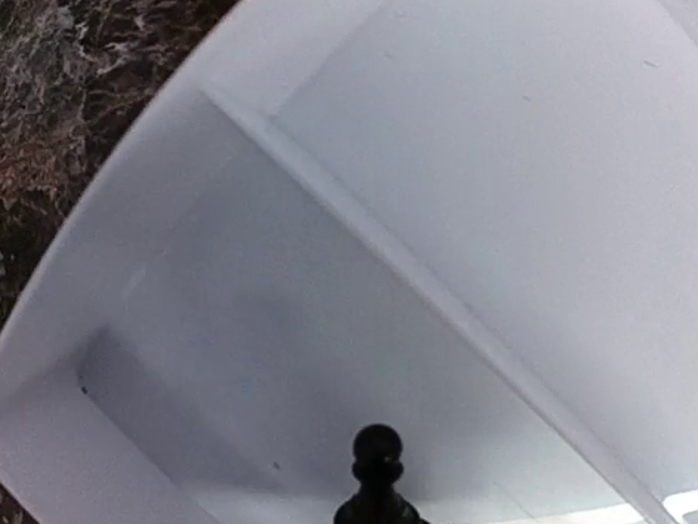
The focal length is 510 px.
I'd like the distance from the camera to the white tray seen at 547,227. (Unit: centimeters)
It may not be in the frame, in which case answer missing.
About 9.5 cm.
